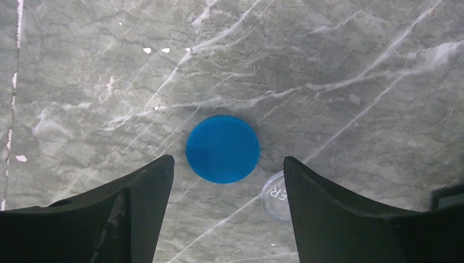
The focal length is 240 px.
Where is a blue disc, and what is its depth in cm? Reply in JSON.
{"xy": [222, 143], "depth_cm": 15.9}
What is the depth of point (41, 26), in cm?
13.2
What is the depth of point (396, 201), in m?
0.188
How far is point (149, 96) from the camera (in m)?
0.150
